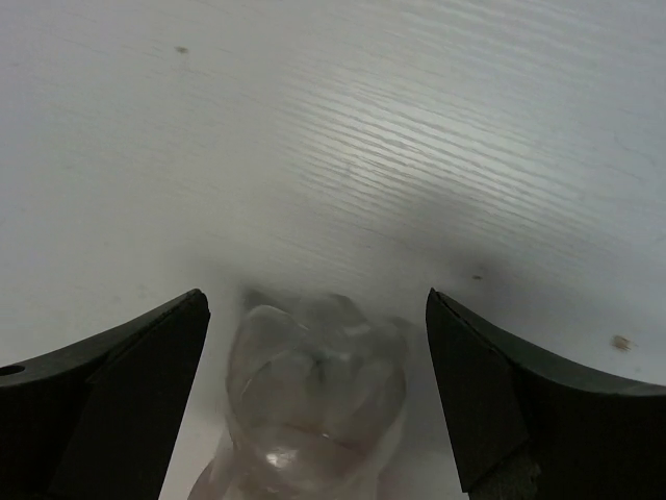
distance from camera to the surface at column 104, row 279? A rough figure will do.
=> 19 centimeters
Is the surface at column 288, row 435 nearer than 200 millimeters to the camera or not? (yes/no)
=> yes
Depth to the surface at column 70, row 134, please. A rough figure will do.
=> 19 centimeters
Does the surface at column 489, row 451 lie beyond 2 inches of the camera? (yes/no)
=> yes
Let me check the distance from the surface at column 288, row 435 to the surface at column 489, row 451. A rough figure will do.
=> 9 centimeters
